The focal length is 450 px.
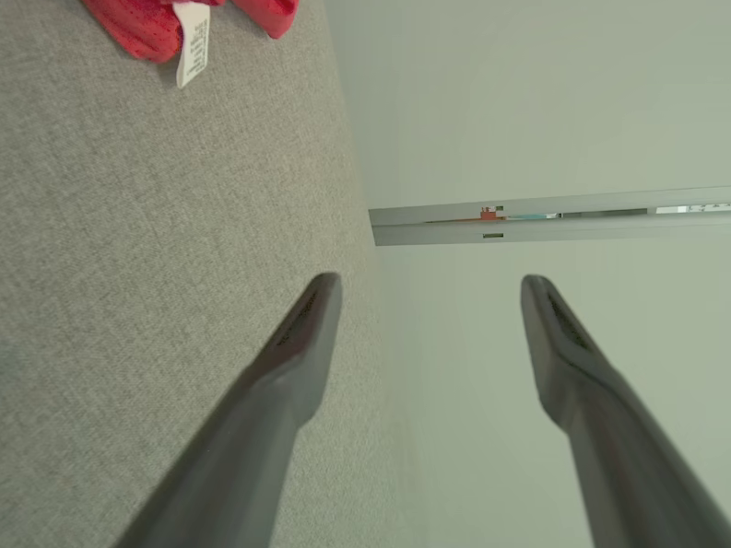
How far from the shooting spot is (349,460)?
357mm

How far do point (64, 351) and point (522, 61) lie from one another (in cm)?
65.2

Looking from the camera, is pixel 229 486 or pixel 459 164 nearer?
pixel 229 486

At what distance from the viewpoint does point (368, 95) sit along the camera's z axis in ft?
2.267

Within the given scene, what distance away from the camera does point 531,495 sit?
1.035 meters

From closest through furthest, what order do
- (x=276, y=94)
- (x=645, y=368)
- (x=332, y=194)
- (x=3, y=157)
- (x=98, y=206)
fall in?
(x=3, y=157), (x=98, y=206), (x=276, y=94), (x=332, y=194), (x=645, y=368)

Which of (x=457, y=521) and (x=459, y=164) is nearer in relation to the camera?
(x=459, y=164)

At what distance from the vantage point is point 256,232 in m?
0.241

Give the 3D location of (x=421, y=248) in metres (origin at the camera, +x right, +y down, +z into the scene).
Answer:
(0.102, -0.047, 0.799)

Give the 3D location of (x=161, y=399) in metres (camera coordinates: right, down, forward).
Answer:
(-0.079, 0.049, 0.182)

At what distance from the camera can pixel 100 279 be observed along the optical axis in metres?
0.158

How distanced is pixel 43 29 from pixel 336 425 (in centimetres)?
27.7

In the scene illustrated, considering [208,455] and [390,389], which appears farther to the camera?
[390,389]

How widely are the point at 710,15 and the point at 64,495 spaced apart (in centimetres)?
77.8

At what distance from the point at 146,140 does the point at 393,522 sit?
17.93 inches

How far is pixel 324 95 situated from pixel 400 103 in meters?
0.381

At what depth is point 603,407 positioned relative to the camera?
0.232 feet

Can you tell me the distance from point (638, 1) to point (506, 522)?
113.7 cm

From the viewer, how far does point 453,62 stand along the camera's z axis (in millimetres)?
636

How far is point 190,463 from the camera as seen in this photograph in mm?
66

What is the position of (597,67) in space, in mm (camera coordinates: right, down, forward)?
(326, -292, 591)

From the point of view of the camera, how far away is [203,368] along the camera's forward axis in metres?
0.204

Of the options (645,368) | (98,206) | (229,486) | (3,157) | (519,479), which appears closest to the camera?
(229,486)
